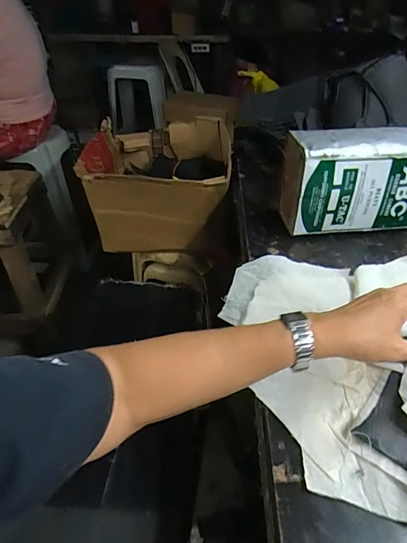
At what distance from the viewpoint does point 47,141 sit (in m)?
1.61

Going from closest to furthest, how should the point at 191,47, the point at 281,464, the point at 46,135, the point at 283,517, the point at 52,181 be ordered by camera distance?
1. the point at 283,517
2. the point at 281,464
3. the point at 46,135
4. the point at 52,181
5. the point at 191,47

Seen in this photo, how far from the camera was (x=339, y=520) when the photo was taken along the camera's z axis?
0.35 m

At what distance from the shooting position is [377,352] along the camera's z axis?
359 mm

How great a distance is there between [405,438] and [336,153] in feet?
1.34

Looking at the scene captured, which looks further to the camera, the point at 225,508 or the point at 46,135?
the point at 46,135

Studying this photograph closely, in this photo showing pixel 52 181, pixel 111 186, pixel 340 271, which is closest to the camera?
pixel 340 271

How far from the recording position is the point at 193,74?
7.244ft

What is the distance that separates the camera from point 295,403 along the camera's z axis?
0.44 metres

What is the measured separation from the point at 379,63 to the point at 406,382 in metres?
0.63

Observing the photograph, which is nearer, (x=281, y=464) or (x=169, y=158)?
(x=281, y=464)

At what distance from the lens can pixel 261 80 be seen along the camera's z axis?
4.851 feet

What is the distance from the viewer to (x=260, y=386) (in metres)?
0.46

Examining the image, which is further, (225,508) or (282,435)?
(225,508)

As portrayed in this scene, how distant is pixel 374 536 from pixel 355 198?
0.47 m

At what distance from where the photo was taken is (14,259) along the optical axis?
1.28 m

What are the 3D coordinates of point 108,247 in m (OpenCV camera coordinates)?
(-0.258, -0.064, 1.090)

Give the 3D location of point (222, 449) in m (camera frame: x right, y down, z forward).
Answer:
(0.050, 0.468, 1.019)

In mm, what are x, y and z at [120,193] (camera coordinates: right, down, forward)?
(-199, -188, 970)

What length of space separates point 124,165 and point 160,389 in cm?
104.9

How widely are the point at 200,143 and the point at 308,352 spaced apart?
967 mm

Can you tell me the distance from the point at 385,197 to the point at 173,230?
0.53 m

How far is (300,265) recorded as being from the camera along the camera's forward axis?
0.60m
